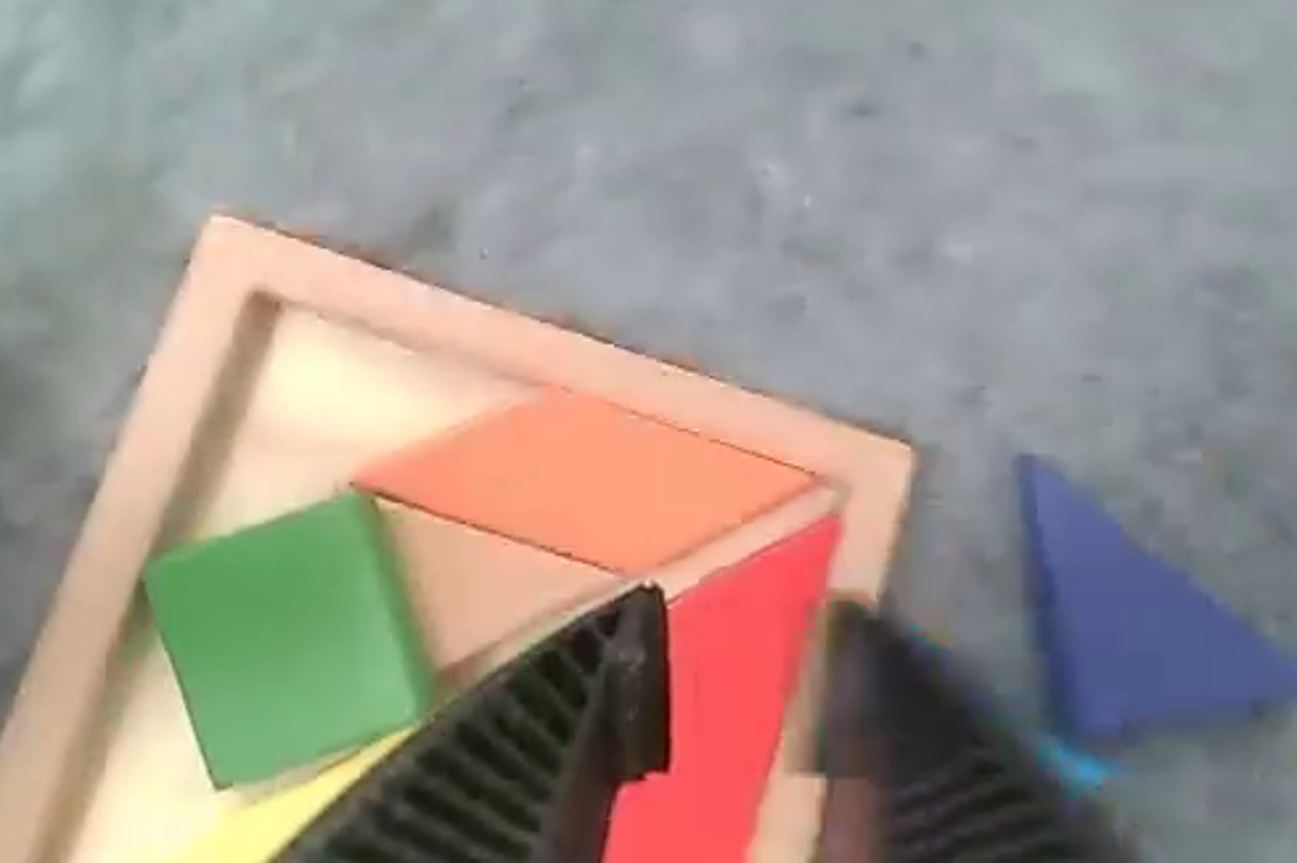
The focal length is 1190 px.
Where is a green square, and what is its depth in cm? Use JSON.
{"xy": [287, 634], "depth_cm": 18.2}
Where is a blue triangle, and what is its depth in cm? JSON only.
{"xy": [1126, 612], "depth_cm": 20.8}
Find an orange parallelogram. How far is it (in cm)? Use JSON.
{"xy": [596, 480], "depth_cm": 19.5}
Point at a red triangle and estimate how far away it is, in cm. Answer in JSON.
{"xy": [721, 798], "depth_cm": 19.3}
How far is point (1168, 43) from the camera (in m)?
0.237
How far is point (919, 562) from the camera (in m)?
0.212
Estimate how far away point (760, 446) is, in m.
0.201
